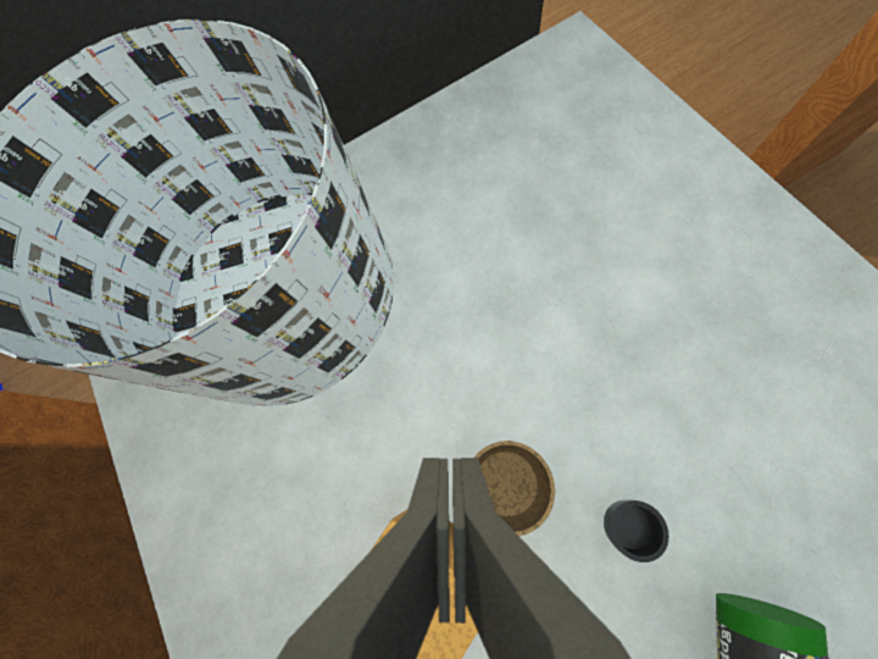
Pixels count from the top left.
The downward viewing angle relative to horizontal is 71 deg.
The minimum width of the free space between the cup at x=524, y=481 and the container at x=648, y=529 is 5 cm.
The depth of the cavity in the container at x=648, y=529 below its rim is 2 cm.
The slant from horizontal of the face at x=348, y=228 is 90 deg.
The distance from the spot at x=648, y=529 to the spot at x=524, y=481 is 10 cm.
